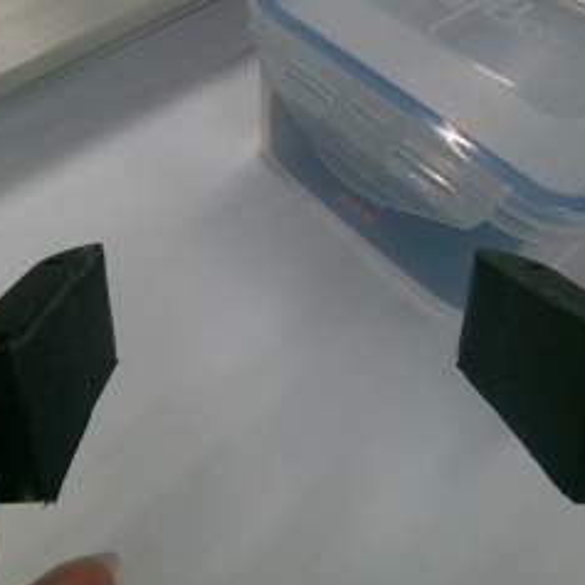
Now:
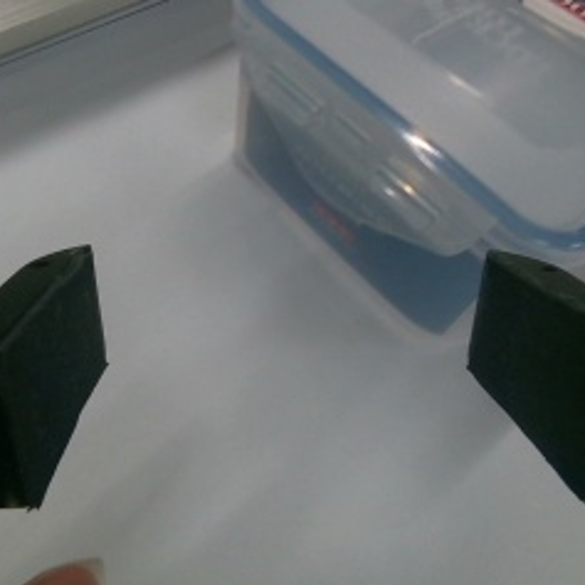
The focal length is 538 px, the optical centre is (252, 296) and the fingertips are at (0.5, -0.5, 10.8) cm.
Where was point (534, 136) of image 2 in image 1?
[549, 107]
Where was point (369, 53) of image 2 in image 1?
[380, 42]
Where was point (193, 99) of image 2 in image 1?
[221, 102]
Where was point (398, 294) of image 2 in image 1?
[427, 274]
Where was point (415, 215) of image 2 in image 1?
[434, 193]
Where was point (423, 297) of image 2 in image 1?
[448, 273]
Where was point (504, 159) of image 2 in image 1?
[519, 130]
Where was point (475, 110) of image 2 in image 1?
[487, 87]
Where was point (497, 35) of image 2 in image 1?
[507, 13]
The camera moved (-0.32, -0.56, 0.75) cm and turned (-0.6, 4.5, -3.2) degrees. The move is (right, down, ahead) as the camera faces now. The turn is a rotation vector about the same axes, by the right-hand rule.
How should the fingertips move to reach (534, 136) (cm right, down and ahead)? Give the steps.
In image 1: (549, 107)
Lens distortion: small
Corrected for the turn = (549, 107) rotated by (0.6, -4.5, 3.2) degrees = (507, 123)
Shift in x = 507 - 534 = -27 px
Pixels from centre = 507 - 252 = 255 px
Depth = (focal length · move right - pixels from centre · move ahead) / shift = (538 · (-0.32) - 255 · 0.75) / (-27) = (-172.16 - 191.25) / (-27) = -363.41 / (-27) = 13.5 cm
Right of the camera = (x - centre x) · depth / focal length = (534 - 252) · 13.5 / 538 = 7.1 cm
Down from the camera = (y - centre y) · depth / focal length = (136 - 296) · 13.5 / 538 = -4.0 cm
From the fingertips = (right, down, depth) - fingertips = (7.1, -4.0, 13.5) - (0.5, -0.5, 10.8) = (6.6, -3.5, 2.7) cm
Between the fingers? no
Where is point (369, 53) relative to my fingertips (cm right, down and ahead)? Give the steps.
In image 1: (380, 42)
Lens distortion: small
Corrected for the turn = (380, 42) rotated by (0.6, -4.5, 3.2) degrees = (350, 46)
Shift in x = 350 - 369 = -19 px
Pixels from centre = 350 - 252 = 98 px
Depth = (focal length · move right - pixels from centre · move ahead) / shift = (538 · (-0.32) - 98 · 0.75) / (-19) = (-172.16 - 73.5) / (-19) = -245.66 / (-19) = 12.9 cm
Right of the camera = (x - centre x) · depth / focal length = (369 - 252) · 12.9 / 538 = 2.8 cm
Down from the camera = (y - centre y) · depth / focal length = (53 - 296) · 12.9 / 538 = -5.8 cm
From the fingertips = (right, down, depth) - fingertips = (2.8, -5.8, 12.9) - (0.5, -0.5, 10.8) = (2.3, -5.3, 2.1) cm
Between the fingers? no
